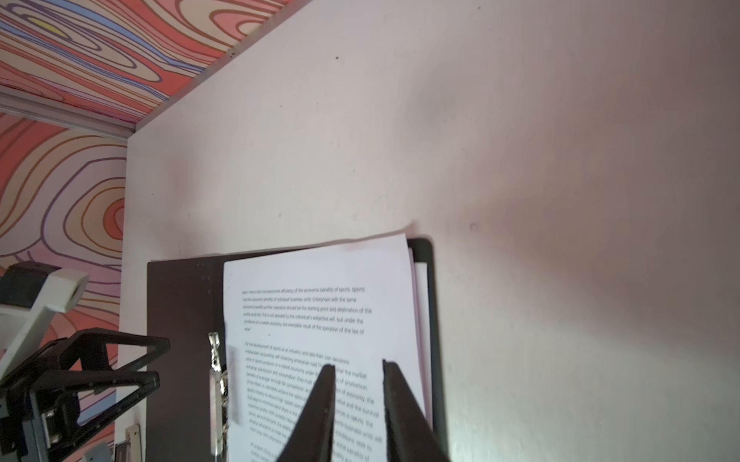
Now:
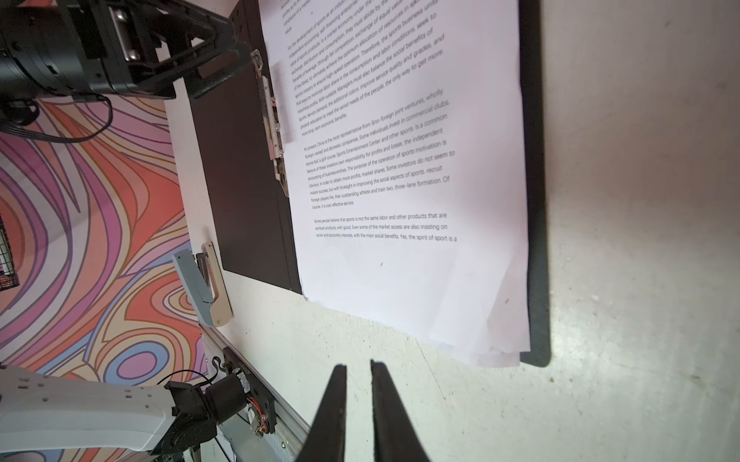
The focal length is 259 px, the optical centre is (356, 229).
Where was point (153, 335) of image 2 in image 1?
out of view
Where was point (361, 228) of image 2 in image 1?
out of view
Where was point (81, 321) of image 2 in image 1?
out of view
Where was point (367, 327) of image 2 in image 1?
out of view
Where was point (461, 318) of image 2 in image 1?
out of view
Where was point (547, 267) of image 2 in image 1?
out of view
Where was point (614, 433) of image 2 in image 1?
out of view
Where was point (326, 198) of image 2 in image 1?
out of view
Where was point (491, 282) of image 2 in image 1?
out of view
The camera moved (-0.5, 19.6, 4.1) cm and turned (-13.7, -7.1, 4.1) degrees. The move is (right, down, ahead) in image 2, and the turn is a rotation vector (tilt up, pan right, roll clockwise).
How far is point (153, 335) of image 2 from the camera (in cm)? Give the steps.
In image 1: out of view, so can't triangulate
Depth by eye ≈ 63.8 cm
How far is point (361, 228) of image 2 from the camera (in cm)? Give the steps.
In image 1: out of view, so can't triangulate
Depth by eye ≈ 21.4 cm
